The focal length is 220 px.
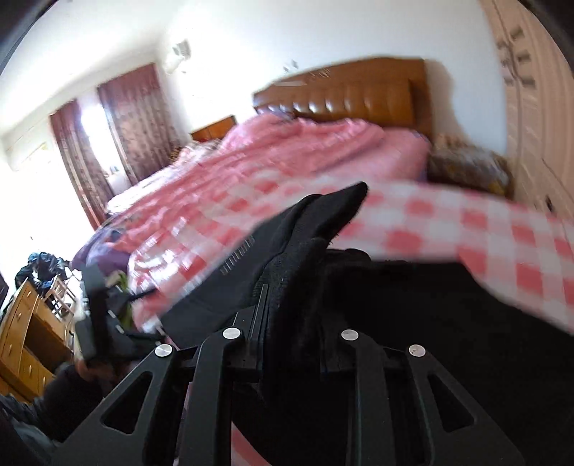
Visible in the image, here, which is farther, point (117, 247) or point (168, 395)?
point (117, 247)

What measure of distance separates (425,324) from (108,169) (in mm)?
4536

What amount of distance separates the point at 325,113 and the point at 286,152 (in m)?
0.861

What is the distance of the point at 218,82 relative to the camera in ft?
7.710

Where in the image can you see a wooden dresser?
(25, 333)

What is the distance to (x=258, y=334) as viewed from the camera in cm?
8.3

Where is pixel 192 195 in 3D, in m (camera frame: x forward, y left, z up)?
(0.874, 0.414, 0.180)

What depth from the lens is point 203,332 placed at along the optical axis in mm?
215

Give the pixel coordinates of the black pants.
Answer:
[308,243]

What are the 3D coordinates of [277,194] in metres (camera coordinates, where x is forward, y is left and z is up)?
(0.617, 0.032, 0.122)

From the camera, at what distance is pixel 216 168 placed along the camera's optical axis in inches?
47.17

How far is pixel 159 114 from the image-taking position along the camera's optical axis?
3.234m

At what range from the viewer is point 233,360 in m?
0.069

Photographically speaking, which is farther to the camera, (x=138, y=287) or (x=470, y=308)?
(x=138, y=287)

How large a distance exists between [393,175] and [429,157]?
0.607m

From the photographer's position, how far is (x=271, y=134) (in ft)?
4.517

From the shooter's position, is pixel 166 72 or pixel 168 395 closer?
pixel 168 395

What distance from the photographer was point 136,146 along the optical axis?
312.9 cm

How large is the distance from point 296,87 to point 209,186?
1467 millimetres
